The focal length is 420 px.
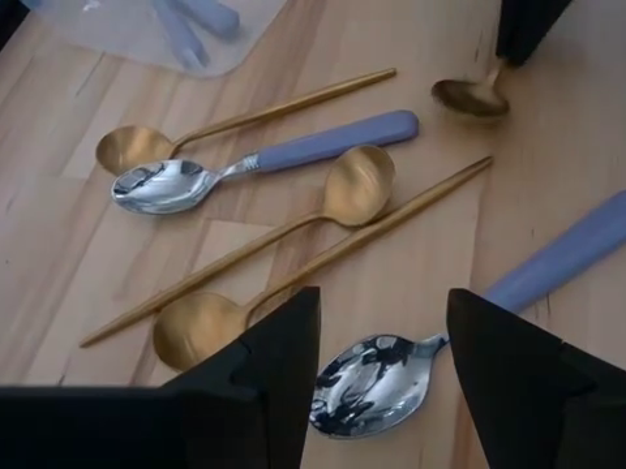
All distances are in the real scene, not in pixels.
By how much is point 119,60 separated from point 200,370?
31.9 cm

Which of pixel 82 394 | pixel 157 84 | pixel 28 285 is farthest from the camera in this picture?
pixel 157 84

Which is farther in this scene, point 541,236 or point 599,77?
point 599,77

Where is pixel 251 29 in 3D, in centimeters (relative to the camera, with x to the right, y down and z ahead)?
(-4.2, -14.1, 29.6)

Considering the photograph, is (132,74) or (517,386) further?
(132,74)

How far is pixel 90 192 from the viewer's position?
0.27 meters

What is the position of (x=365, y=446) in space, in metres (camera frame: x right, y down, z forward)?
(0.021, 0.083, 0.164)

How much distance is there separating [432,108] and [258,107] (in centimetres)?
10.4

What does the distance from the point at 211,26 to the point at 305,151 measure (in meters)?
0.14

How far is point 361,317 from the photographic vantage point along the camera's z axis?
18.6cm

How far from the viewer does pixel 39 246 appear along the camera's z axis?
0.26 metres

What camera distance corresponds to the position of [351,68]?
0.26 meters

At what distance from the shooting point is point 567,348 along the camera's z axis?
0.07 metres

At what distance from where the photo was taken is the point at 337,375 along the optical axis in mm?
161

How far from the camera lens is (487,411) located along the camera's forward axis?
0.08 m

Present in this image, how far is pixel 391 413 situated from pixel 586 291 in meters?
0.10

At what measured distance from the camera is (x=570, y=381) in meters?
0.06

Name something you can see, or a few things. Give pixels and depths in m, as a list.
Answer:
- lilac handle (574,252): 0.168 m
